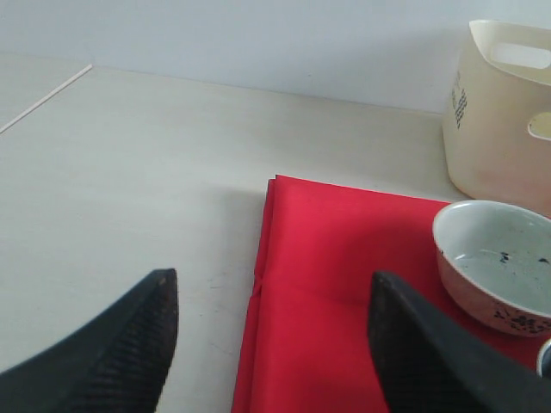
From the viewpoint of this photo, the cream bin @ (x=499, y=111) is 15.9 in away.
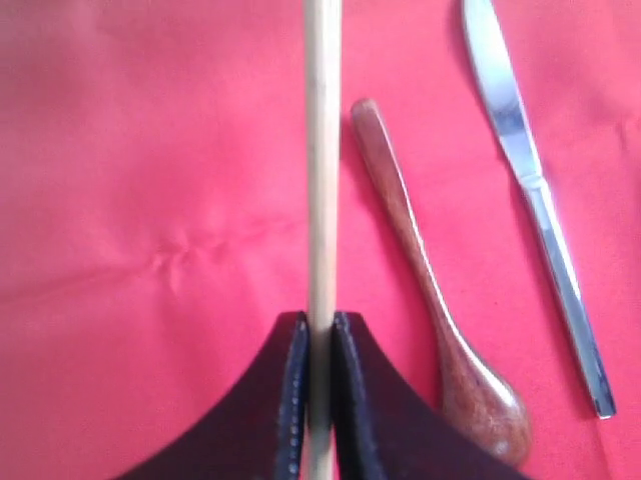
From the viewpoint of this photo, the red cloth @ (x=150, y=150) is 8.7 in away.
